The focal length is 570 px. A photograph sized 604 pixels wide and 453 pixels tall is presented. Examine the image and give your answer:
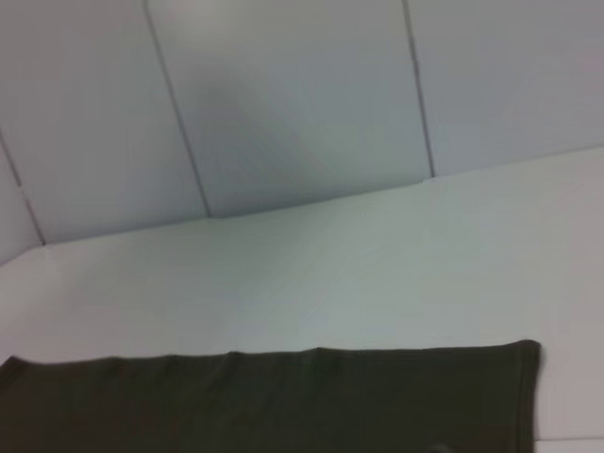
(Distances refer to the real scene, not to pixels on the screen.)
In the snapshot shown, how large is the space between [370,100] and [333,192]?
0.509 ft

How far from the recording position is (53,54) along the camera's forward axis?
0.942 metres

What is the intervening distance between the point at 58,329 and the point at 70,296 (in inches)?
4.32

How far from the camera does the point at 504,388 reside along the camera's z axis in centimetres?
37.6

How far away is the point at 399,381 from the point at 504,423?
0.274 feet

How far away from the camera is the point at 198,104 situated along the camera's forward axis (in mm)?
904

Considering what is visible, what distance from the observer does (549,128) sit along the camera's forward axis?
78.3cm

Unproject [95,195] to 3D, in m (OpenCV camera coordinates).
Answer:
(-0.377, -0.059, 1.027)

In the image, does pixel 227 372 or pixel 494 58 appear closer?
pixel 227 372

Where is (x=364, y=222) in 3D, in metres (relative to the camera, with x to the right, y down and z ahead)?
(0.077, -0.009, 0.767)

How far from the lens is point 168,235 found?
0.951m

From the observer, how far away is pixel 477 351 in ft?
1.386

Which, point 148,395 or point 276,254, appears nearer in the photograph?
point 148,395

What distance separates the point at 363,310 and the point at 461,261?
12.1 cm

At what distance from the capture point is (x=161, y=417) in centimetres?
44.5

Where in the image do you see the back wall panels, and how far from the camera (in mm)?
[303, 104], 855 mm

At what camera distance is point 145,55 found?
896 mm

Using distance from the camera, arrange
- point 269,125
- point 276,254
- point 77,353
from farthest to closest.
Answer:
point 269,125 > point 276,254 > point 77,353
